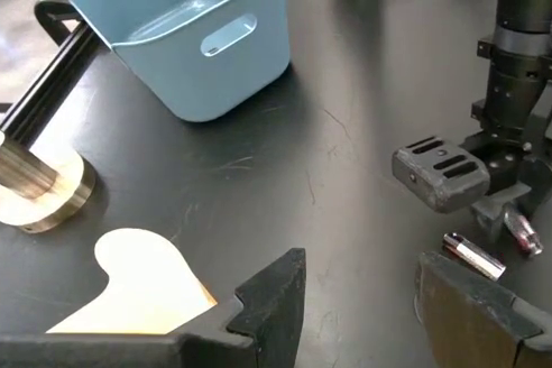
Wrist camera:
Seen from the wrist camera, if a straight sideways move brings the gripper against the black-and-copper Duracell battery at (457,245), which side of the black-and-copper Duracell battery at (457,245), left or right, stays untouched? Return JSON.

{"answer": "right"}

Is the gripper's horizontal pixel coordinate larger or smaller than the black-and-copper Duracell battery at (457,245)'s, when x is measured from the right edge of the camera image? Return JSON.

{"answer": "larger"}

